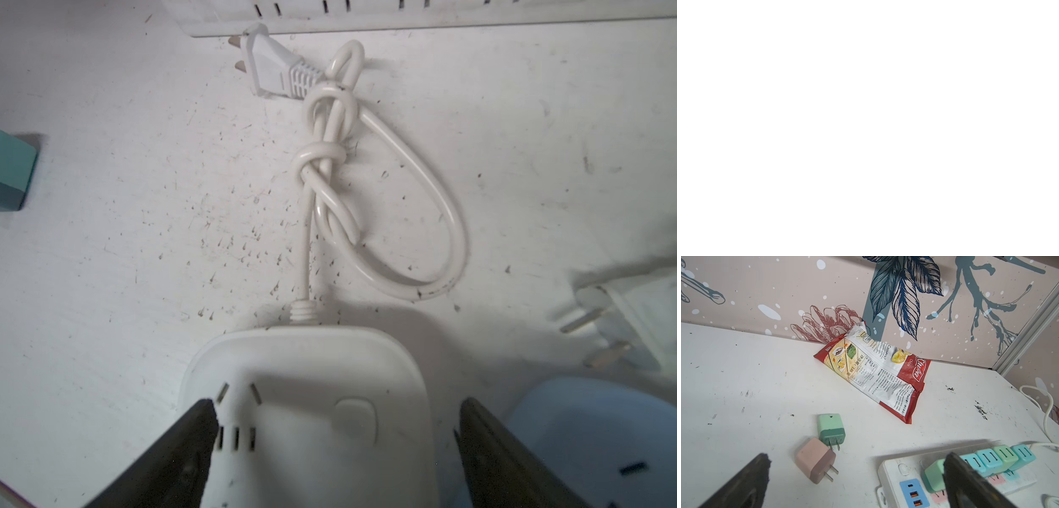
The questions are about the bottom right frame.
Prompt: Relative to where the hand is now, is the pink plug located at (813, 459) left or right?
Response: left

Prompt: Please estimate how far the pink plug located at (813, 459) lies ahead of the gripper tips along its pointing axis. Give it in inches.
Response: 4 in

